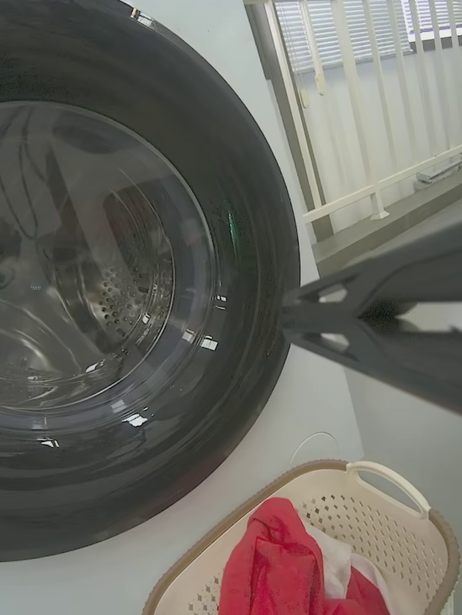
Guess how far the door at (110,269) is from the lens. ~0.439 meters.
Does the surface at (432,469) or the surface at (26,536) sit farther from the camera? The surface at (432,469).
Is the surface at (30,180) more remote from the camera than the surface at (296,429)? Nope.
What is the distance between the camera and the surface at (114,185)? ~0.418 meters.
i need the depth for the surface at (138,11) ~0.357 meters.
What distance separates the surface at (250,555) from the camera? ~0.356 meters.
